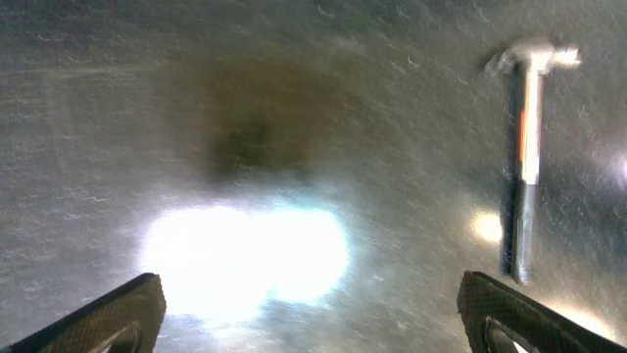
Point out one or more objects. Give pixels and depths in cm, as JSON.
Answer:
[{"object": "hammer", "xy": [522, 161], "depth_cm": 24.1}]

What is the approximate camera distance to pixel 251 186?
210 millimetres

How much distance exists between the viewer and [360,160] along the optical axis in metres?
0.220

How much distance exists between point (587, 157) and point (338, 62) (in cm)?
21.2

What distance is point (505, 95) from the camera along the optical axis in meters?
0.233

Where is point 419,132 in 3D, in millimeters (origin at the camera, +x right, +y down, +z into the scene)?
(76, -33, 225)

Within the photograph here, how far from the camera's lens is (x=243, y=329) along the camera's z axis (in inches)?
8.66

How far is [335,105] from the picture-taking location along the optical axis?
0.699 feet

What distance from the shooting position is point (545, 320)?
6.7cm

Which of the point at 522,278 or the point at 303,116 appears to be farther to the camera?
the point at 522,278

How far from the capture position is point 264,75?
8.00 inches

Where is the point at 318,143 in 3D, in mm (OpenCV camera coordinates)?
(5, -24, 214)

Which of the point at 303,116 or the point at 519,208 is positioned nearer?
the point at 303,116

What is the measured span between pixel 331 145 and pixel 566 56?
0.184 meters

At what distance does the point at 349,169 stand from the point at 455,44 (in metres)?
0.114

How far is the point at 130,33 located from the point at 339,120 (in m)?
0.136

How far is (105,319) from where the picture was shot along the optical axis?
71 mm
